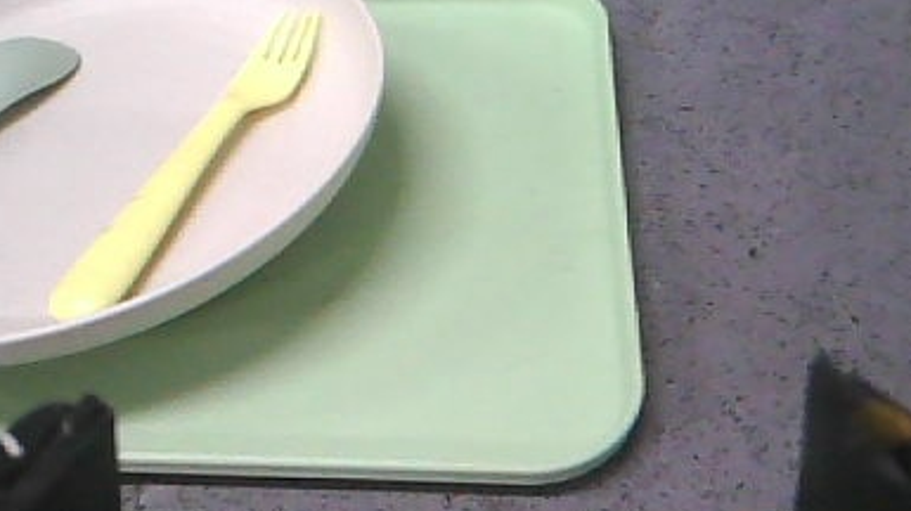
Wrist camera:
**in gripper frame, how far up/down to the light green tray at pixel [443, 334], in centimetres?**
11.1 cm down.

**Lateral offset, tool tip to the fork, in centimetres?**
6.8 cm left.

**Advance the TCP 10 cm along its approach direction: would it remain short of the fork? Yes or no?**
Yes.

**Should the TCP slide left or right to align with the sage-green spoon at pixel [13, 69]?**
Left.

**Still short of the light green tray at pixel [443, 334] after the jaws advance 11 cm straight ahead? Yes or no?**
Yes.

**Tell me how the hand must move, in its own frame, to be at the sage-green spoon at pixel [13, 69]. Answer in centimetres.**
17.2 cm left, then 6.0 cm down, then 35.2 cm forward.

